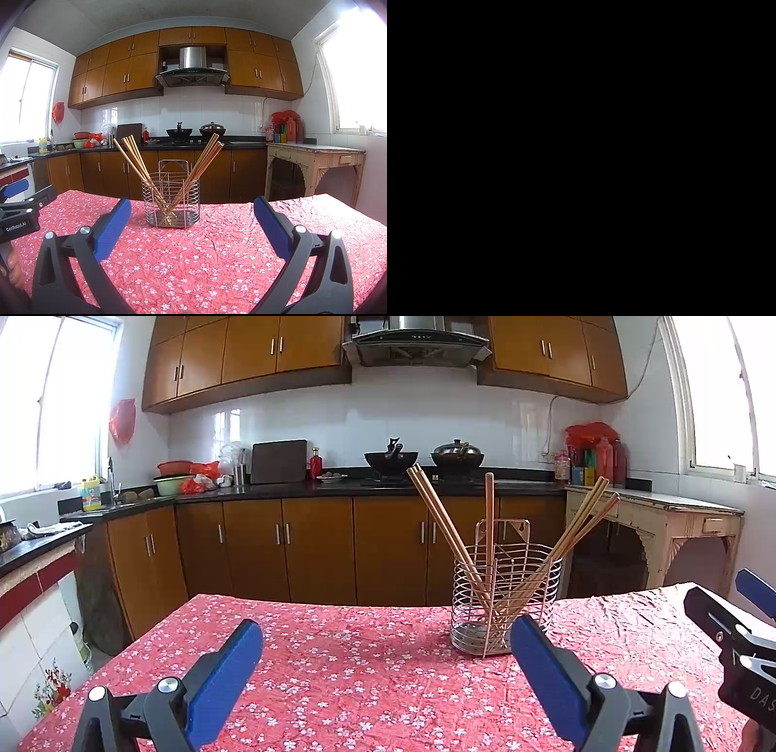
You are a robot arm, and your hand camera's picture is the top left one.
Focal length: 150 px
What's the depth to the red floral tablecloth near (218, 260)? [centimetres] about 23.5 cm
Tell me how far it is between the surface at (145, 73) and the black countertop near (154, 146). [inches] about 38.1 in
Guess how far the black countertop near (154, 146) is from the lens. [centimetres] about 150.4 cm
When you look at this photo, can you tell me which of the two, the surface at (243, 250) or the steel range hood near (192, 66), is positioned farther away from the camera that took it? the steel range hood near (192, 66)
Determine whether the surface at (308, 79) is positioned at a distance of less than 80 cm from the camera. no
